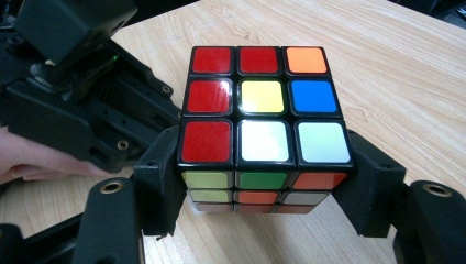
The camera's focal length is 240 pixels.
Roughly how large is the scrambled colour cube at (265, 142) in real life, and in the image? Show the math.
Real span ≈ 6.9 cm
Edges: (265, 46), (265, 212)
Apparent span = 212 - 46 = 166 px
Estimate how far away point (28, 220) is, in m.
0.18
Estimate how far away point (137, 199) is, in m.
0.07
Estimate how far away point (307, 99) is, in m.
0.08
